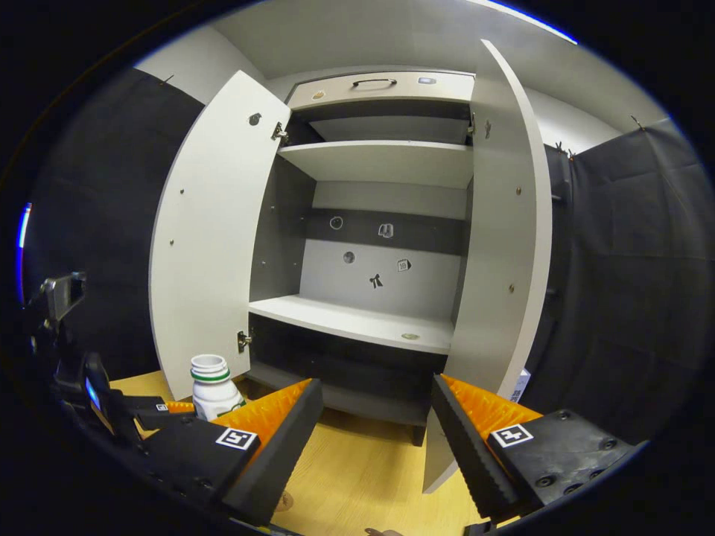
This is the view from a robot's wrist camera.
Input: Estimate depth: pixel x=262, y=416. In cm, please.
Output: Roughly 8.9 centimetres from the viewpoint.
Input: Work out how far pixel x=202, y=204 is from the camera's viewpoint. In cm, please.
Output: I'd estimate 35.0 centimetres.
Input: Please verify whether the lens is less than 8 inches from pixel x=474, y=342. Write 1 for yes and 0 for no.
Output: 0
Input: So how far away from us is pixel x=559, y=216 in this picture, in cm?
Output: I'd say 85.3 centimetres.
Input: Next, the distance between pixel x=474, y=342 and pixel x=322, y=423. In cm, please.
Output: Estimated: 50.6 centimetres.
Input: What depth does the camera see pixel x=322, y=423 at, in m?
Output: 0.509 metres or so.
